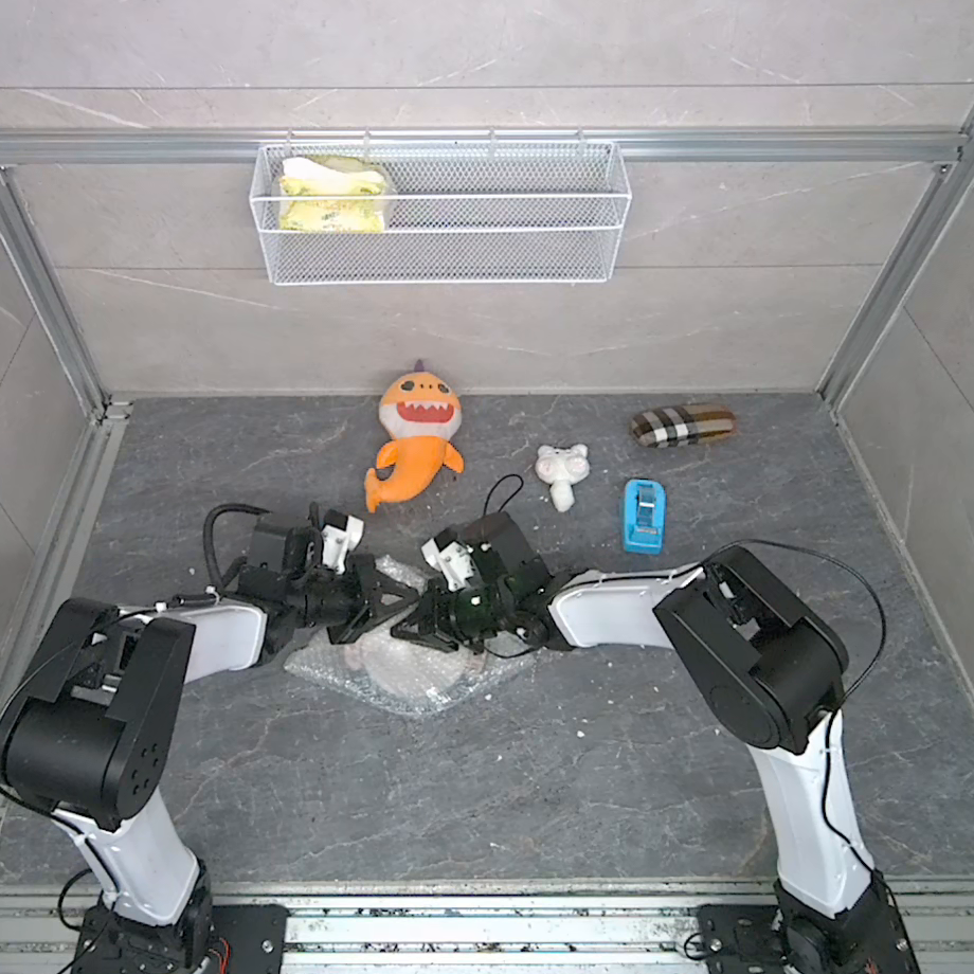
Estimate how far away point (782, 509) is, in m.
1.093
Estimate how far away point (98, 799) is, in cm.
47.2
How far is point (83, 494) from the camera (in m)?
1.144
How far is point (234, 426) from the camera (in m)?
1.192
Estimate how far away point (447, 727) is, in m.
0.894
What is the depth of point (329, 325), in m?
1.167
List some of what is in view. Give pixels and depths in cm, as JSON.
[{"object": "small white figurine", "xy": [562, 469], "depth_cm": 109.3}, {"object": "white wire mesh basket", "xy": [325, 215], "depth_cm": 88.2}, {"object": "orange shark plush toy", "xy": [419, 409], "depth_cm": 110.0}, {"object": "yellow white cloth in basket", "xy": [322, 194], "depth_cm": 88.8}, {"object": "plaid brown pouch", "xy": [681, 425], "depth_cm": 114.4}, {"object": "blue toy car", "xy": [647, 511], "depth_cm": 104.5}]
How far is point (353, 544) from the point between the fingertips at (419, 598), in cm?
10.2
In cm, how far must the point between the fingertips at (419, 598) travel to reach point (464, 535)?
11.7
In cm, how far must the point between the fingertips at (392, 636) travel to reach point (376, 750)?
13.5
